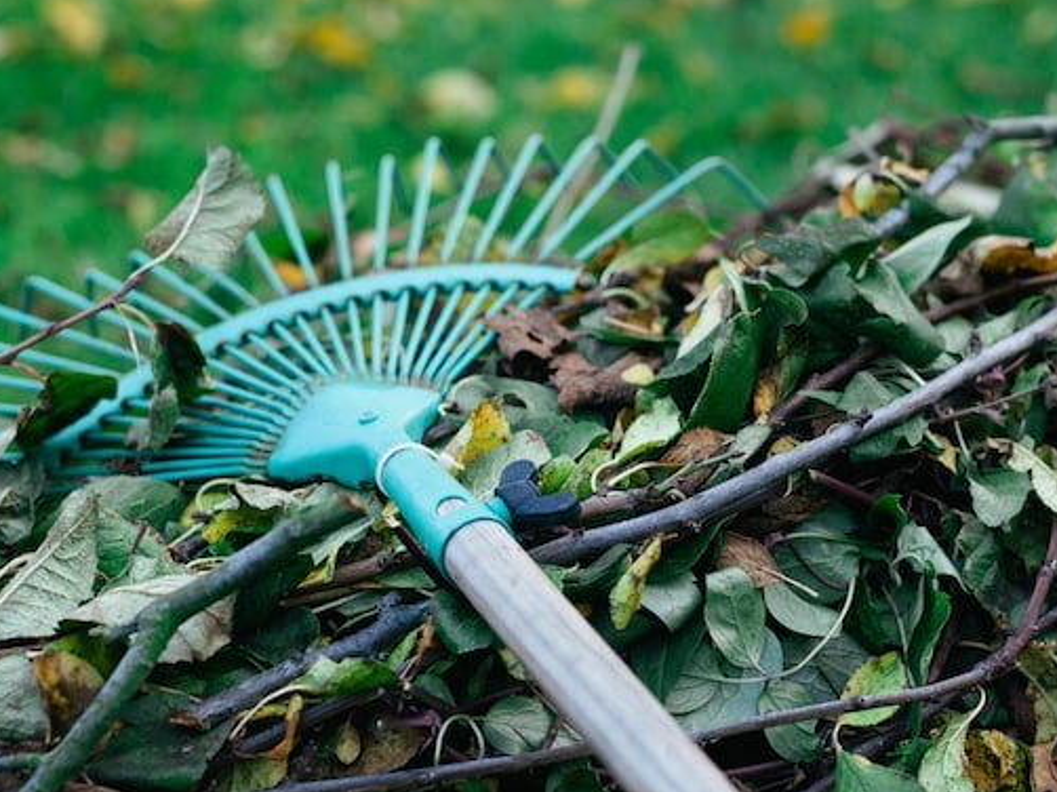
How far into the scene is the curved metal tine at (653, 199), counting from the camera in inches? The depth of the curved metal tine at (653, 199) is 34.2 in.
